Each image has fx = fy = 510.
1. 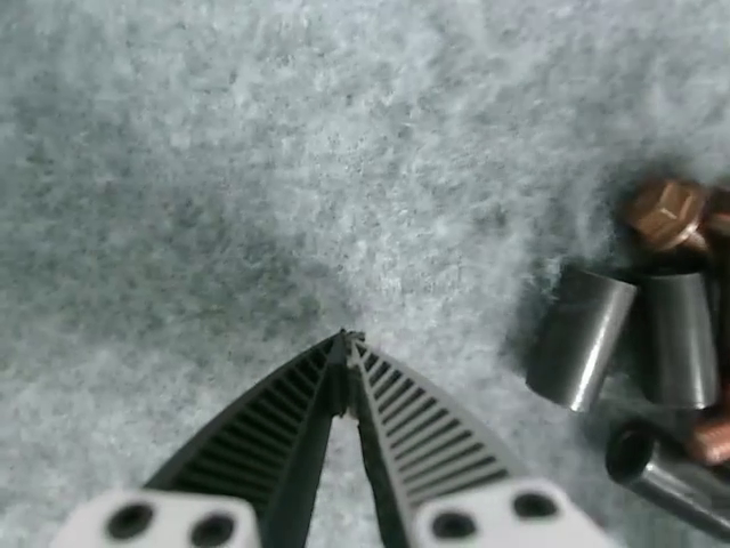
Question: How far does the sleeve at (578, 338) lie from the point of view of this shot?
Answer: 12.6 centimetres.

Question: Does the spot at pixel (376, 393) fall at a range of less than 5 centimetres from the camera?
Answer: No.

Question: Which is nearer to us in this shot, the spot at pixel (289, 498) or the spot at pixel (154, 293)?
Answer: The spot at pixel (289, 498).

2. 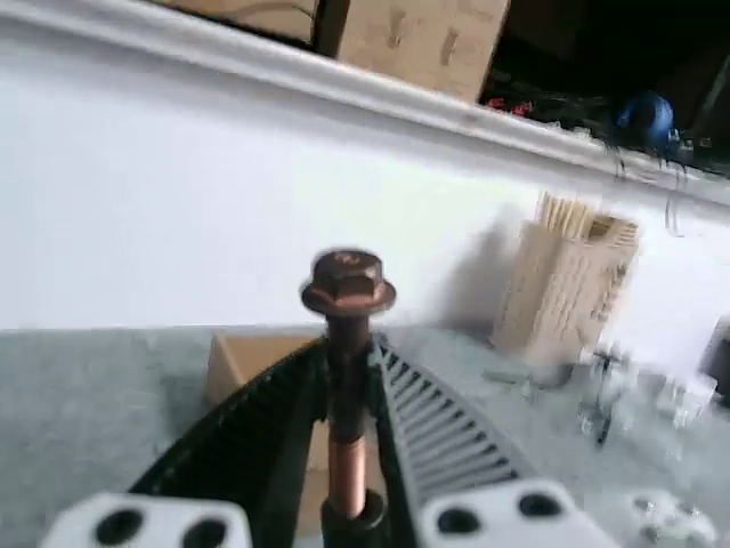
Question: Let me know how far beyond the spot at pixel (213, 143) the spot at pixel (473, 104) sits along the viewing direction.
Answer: 12.1 centimetres.

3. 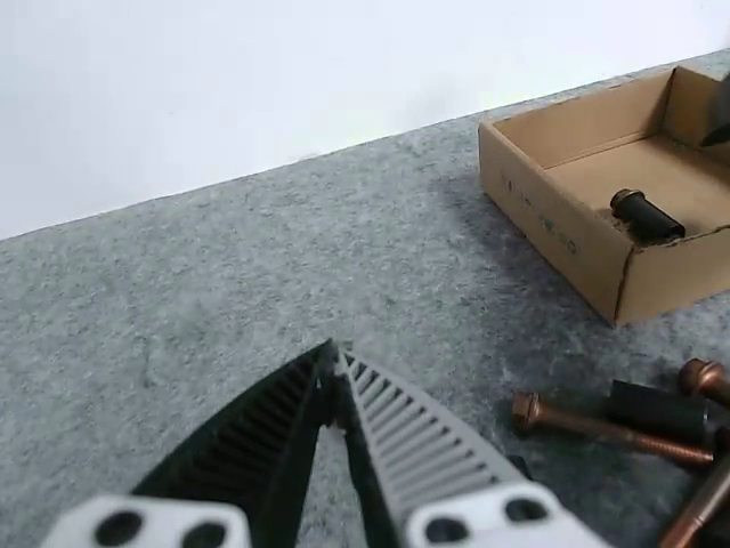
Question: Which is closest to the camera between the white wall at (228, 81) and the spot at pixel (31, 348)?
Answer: The spot at pixel (31, 348).

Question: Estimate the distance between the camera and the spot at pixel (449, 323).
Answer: 26.8 centimetres.

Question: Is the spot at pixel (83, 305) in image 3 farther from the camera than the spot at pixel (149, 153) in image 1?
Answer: Yes.

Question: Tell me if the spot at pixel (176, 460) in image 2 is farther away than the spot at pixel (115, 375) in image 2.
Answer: No.

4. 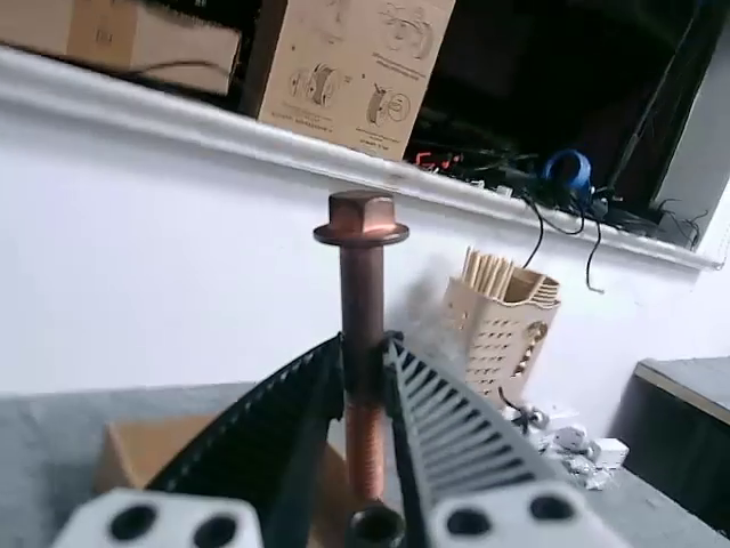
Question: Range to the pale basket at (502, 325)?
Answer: 66.6 centimetres.

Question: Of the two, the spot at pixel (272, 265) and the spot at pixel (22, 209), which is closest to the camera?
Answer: The spot at pixel (22, 209).

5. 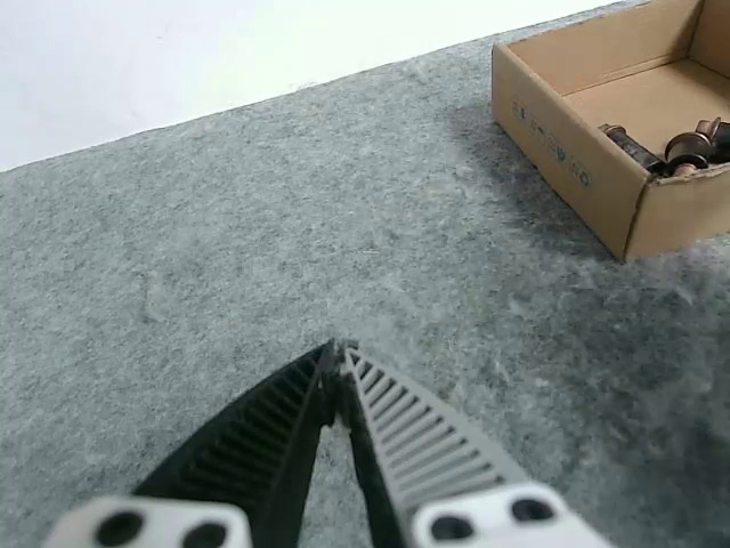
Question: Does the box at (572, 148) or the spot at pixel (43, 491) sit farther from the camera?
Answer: The box at (572, 148).

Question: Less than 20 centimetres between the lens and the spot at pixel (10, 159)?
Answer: No.

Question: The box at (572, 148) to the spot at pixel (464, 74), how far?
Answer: 18.1 centimetres.

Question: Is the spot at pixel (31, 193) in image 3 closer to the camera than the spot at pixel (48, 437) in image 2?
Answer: No.

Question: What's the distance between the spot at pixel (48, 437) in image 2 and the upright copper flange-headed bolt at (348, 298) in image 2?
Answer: 31.9 centimetres.

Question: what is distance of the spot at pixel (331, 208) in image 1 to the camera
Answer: 13.3 centimetres.

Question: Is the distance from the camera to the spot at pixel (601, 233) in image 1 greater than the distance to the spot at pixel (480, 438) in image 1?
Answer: Yes.

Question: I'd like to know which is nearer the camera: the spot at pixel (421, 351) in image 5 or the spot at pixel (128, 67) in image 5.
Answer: The spot at pixel (421, 351) in image 5.

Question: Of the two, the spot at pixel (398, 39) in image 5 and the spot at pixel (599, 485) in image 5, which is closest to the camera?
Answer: The spot at pixel (599, 485) in image 5.

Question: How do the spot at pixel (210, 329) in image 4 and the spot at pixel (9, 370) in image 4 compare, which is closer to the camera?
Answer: The spot at pixel (9, 370) in image 4.

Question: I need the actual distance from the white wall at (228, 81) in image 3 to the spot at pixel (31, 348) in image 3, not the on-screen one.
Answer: 26.0 centimetres.

